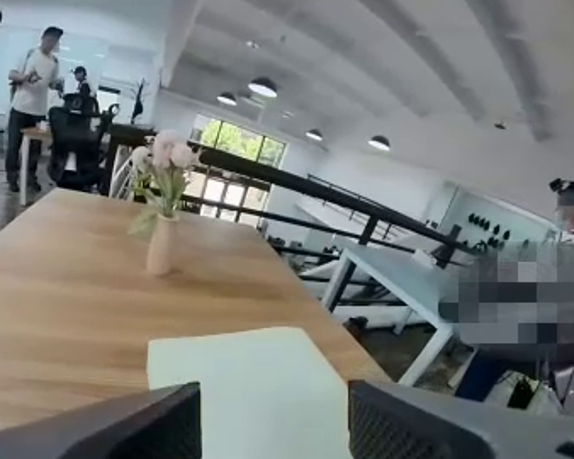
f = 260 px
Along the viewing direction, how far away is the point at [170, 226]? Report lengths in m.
0.492 m
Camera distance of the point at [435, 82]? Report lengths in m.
4.319 m
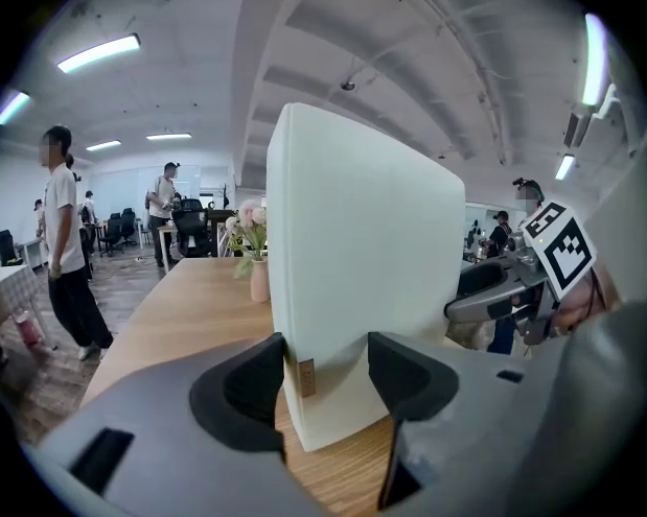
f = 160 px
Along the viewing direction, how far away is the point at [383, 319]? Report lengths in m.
0.105 m
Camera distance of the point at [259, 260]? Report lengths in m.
0.443 m
